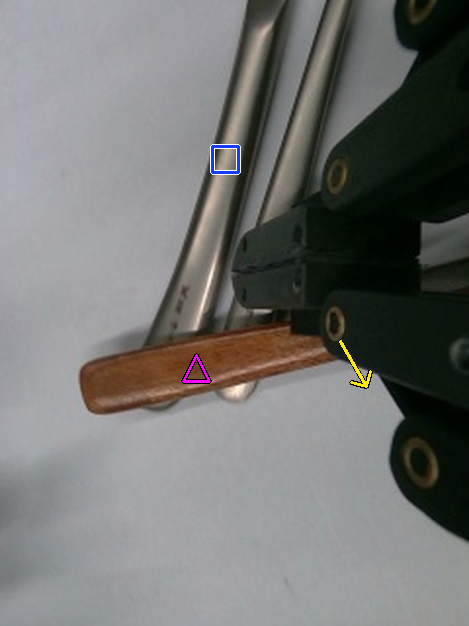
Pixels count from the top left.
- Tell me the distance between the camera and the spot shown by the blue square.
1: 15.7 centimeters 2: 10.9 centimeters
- 2
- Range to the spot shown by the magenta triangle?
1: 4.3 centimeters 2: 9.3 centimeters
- 2
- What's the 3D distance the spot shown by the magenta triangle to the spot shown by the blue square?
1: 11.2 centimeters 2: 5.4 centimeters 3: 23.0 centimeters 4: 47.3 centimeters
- 2
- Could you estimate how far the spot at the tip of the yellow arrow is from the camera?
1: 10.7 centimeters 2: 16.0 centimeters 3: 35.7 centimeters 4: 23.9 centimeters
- 1
